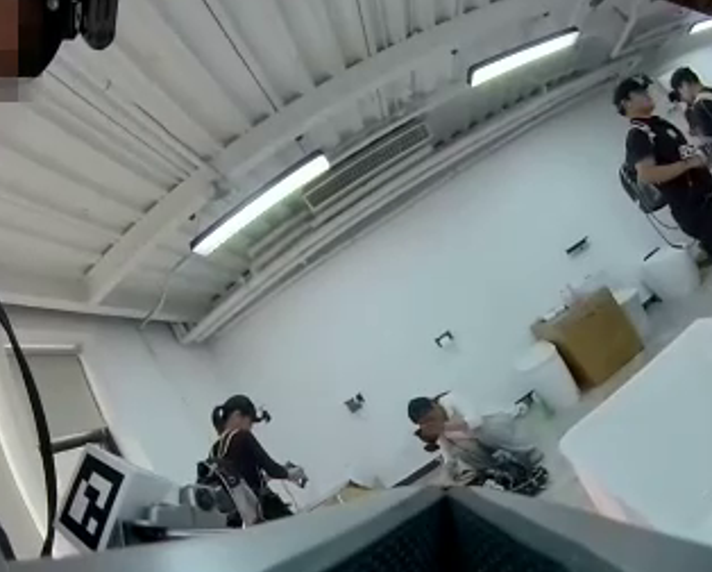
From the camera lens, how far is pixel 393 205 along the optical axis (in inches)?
134.20

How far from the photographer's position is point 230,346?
360.1cm

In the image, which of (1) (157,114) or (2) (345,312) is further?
(2) (345,312)

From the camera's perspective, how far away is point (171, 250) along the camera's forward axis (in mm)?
2663

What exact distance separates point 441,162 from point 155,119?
2.312 meters

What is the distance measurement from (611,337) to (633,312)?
458mm

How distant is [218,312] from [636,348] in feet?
11.512

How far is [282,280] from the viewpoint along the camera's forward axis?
3.497 metres

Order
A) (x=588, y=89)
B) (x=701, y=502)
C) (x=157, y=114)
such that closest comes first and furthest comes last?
(x=701, y=502), (x=157, y=114), (x=588, y=89)

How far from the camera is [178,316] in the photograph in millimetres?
3138

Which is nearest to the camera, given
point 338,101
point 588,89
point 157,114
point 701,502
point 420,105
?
point 701,502

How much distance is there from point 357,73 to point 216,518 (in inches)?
91.80

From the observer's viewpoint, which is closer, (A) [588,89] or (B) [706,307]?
(B) [706,307]

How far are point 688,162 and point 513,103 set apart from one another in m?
2.330

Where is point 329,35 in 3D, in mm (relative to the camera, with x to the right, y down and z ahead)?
(-204, -1387, 1748)

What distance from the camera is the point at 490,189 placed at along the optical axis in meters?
3.296

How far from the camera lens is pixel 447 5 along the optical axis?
183.9 cm

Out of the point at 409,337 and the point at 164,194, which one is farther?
the point at 409,337

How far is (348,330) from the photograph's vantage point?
3.364 m

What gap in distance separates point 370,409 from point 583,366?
6.409 feet

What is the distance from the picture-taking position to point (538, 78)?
2.963 m

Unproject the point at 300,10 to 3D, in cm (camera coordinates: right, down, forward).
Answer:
(-34.2, -137.1, 153.3)

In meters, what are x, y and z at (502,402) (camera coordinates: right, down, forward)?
(1.338, 1.101, 2.904)
